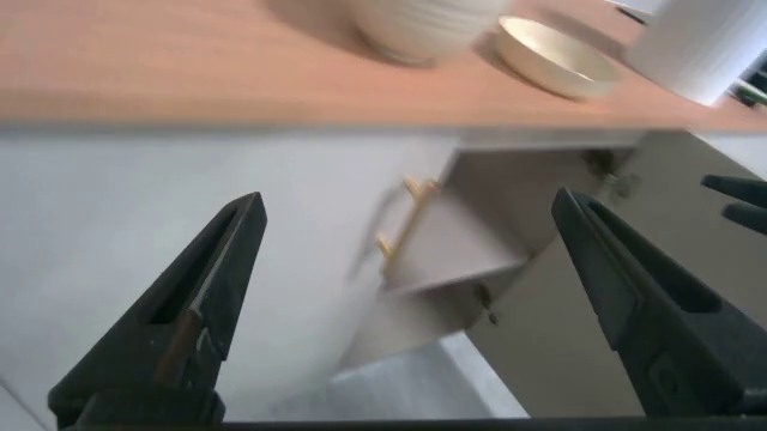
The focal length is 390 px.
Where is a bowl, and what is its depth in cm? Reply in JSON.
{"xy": [560, 72], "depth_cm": 38.4}
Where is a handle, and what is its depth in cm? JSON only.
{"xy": [424, 190], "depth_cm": 37.7}
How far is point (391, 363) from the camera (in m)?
0.984
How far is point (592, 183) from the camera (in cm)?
65.7
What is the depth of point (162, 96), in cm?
18.9
